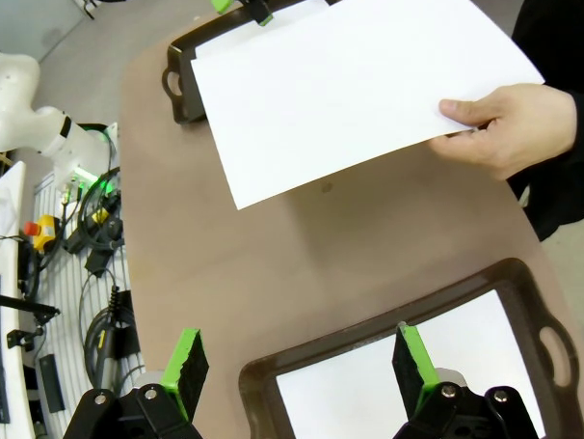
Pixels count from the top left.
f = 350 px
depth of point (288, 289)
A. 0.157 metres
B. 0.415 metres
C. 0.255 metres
B
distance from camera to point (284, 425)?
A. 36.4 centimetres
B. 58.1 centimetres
A
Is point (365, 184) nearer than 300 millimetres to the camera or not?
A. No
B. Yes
A
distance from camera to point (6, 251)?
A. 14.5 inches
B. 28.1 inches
B
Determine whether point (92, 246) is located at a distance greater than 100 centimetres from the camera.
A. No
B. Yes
A
